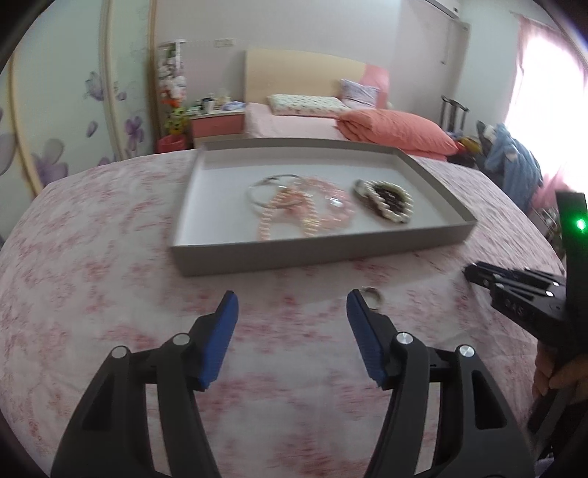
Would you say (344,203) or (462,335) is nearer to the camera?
(462,335)

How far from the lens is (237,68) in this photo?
1602 millimetres

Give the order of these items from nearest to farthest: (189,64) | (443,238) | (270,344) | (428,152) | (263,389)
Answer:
(263,389), (270,344), (443,238), (428,152), (189,64)

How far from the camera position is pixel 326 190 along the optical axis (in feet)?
0.841

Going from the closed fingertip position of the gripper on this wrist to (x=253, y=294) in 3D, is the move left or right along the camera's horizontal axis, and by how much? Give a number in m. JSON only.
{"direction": "left", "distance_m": 0.029}

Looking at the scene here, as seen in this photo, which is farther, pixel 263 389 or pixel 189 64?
pixel 189 64

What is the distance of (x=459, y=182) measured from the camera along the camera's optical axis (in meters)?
0.377

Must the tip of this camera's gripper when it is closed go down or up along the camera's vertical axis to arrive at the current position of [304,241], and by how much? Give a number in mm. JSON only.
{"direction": "up", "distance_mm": 34}

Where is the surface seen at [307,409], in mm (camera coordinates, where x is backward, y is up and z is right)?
(-106, -101, 8)

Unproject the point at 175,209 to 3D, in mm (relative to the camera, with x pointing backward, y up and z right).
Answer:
(-226, 34, -131)

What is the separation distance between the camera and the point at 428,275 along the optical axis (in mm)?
190

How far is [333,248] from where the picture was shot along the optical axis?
6.88 inches

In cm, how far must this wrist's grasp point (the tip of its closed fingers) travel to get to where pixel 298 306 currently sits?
3.2

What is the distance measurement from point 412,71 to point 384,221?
2.866 meters

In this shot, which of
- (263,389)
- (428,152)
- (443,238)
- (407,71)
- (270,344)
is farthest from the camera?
(407,71)

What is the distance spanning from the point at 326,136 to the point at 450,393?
145.9cm

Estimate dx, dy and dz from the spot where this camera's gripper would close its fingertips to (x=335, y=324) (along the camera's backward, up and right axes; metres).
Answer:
(-0.021, -0.025, 0.030)

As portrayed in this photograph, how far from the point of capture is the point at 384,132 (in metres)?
1.054

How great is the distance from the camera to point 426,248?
213 mm

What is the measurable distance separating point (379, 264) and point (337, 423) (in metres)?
0.139

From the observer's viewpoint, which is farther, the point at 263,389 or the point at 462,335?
the point at 462,335

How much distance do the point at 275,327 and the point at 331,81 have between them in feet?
7.708

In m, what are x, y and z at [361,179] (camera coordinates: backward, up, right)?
(-0.305, 0.086, 0.097)

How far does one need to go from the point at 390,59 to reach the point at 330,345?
2808 mm

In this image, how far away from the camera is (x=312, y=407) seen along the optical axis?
0.354 feet

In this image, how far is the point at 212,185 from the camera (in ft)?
0.855

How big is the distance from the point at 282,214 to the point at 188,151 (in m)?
0.240
